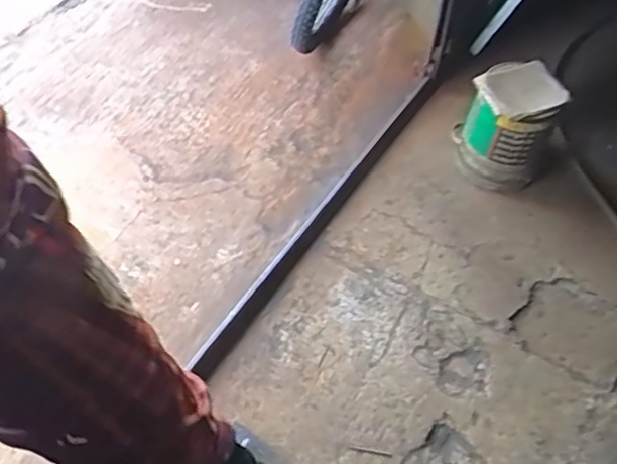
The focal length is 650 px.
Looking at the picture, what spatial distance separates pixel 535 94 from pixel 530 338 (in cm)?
48.3

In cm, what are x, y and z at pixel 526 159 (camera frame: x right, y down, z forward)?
(46.2, -15.3, 136.8)

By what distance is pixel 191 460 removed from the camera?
1.131 ft

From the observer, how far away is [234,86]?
1.75 meters

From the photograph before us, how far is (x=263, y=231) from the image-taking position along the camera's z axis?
54.90 inches

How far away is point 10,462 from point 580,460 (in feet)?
3.23

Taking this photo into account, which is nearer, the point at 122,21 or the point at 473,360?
the point at 473,360

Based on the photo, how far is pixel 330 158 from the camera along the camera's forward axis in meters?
1.53

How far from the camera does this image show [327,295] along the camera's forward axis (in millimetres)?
1292

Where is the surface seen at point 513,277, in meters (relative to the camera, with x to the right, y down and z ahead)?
(0.416, 0.093, 1.311)

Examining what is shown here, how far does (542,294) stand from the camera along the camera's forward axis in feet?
4.23

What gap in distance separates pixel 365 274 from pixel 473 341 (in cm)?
24.8

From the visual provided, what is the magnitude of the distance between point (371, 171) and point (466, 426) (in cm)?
59.7

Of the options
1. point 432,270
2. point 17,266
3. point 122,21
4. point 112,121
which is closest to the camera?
point 17,266

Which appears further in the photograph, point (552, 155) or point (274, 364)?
point (552, 155)

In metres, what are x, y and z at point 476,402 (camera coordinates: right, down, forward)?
(0.302, 0.307, 1.162)

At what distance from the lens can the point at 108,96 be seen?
1824 millimetres

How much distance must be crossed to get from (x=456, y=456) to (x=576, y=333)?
0.35 m

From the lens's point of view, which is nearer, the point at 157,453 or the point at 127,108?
the point at 157,453

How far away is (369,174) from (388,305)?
338 mm

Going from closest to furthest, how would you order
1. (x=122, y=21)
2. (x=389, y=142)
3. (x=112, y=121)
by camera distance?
(x=389, y=142) → (x=112, y=121) → (x=122, y=21)

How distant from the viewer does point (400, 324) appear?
125.8 cm

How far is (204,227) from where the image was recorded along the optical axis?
4.645ft
